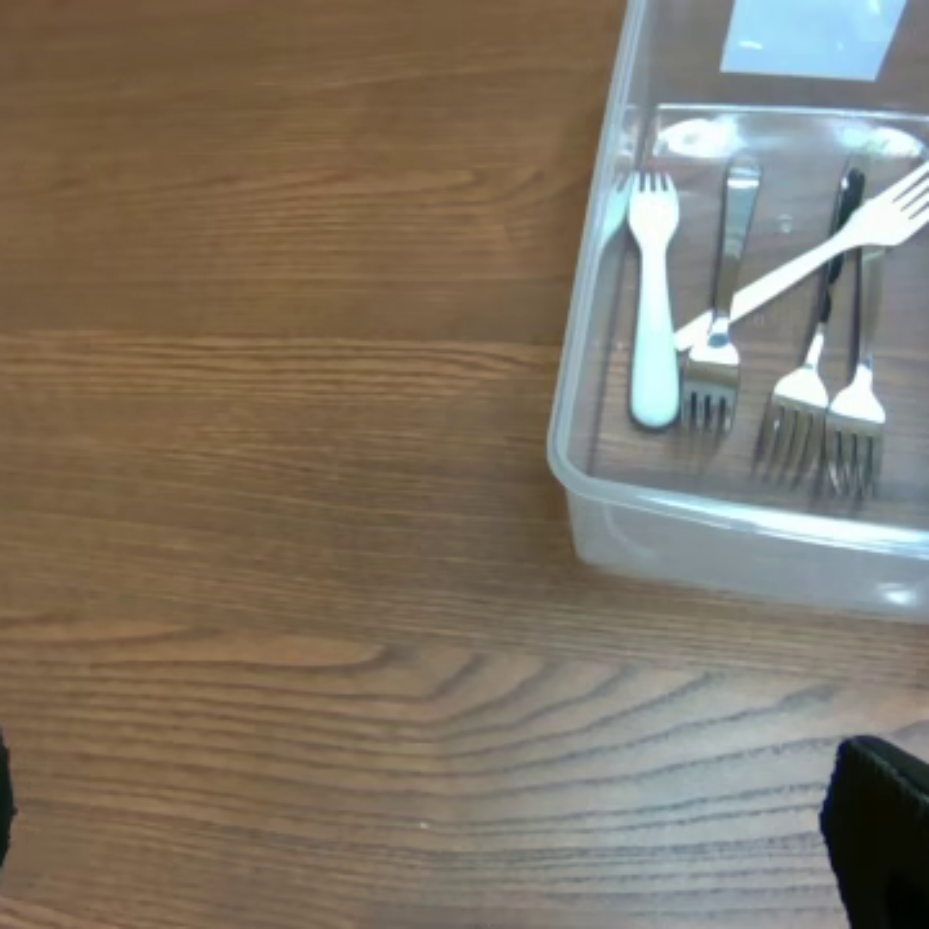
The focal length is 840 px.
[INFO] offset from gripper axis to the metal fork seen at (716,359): right: 14.1 cm / down: 5.9 cm
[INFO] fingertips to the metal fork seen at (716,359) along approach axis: 31.4 cm
